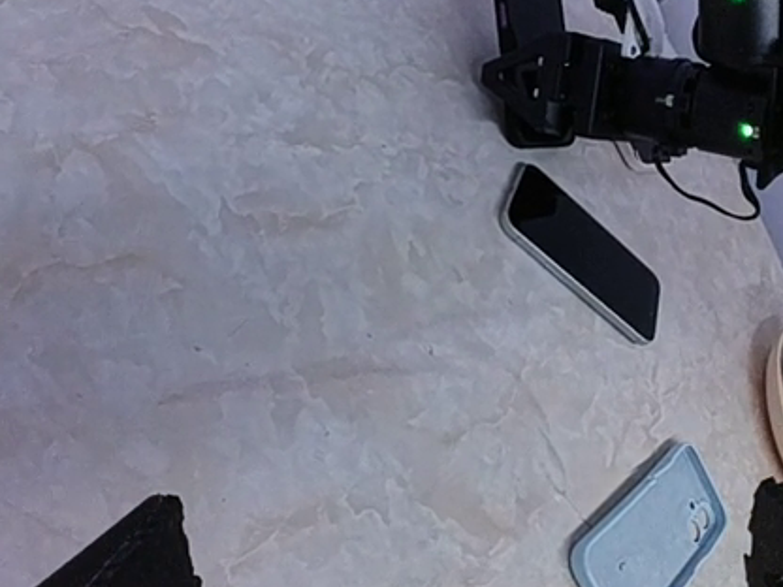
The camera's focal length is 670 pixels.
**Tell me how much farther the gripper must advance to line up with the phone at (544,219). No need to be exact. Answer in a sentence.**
The axial distance from the jaws to the phone at (544,219) is 34 centimetres.

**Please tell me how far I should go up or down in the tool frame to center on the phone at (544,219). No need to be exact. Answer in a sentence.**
In gripper coordinates, the vertical correction needed to align with the phone at (544,219) is 12 centimetres down.

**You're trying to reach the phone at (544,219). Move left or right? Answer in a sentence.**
To center on the phone at (544,219), the arm must translate right.

